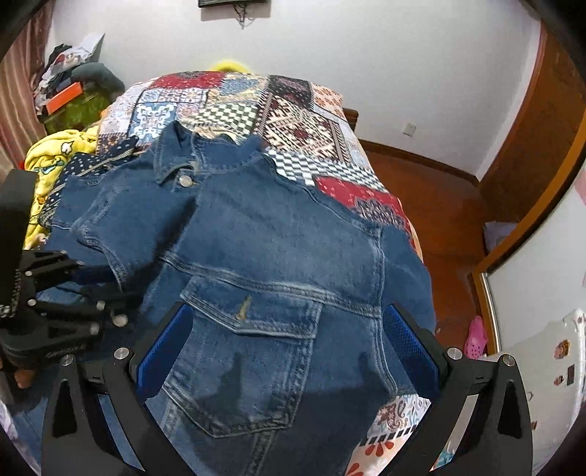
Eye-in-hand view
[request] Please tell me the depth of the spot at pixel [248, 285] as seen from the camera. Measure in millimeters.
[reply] I'd estimate 220 mm.
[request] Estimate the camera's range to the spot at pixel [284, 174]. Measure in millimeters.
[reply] Estimated at 363 mm.
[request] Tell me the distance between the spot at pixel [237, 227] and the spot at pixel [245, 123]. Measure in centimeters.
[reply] ~30.0 cm
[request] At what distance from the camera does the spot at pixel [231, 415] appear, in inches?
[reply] Maybe 5.1 in.
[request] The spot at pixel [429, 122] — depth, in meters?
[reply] Roughly 1.208 m.
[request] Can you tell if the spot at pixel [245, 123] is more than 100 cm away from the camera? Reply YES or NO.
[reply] NO
